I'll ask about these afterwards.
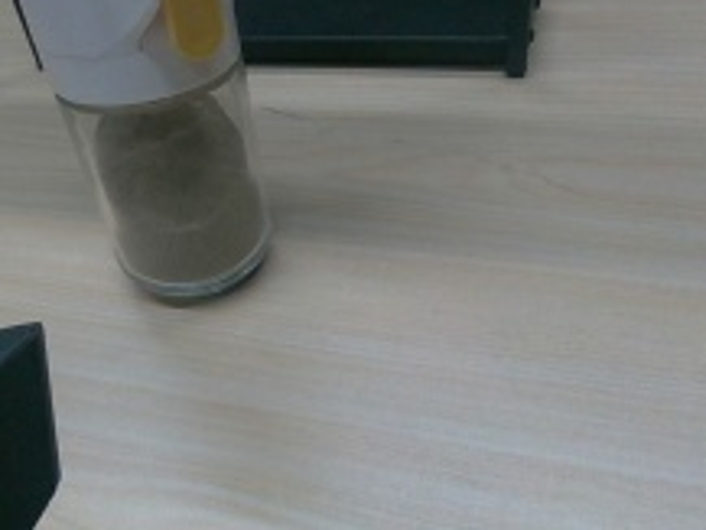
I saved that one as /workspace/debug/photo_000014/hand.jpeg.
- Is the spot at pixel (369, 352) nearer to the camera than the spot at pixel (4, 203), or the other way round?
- the spot at pixel (369, 352)
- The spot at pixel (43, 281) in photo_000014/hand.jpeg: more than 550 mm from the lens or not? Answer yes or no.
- no
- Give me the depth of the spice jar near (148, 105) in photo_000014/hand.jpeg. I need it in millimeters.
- 198 mm
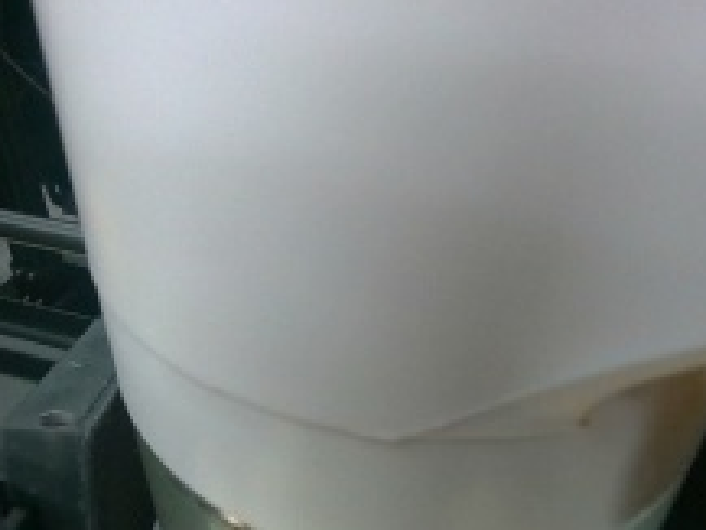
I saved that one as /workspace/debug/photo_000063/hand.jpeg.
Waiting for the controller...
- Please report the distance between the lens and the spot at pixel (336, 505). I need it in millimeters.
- 60 mm
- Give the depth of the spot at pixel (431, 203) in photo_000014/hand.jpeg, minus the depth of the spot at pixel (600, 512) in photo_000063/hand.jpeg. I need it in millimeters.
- 222 mm
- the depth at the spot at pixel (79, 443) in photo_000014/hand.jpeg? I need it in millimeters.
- 200 mm
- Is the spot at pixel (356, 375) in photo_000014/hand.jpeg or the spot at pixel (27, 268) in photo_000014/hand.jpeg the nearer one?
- the spot at pixel (356, 375) in photo_000014/hand.jpeg
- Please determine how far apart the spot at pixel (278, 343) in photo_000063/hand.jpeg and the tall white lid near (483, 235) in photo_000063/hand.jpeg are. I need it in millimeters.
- 17 mm
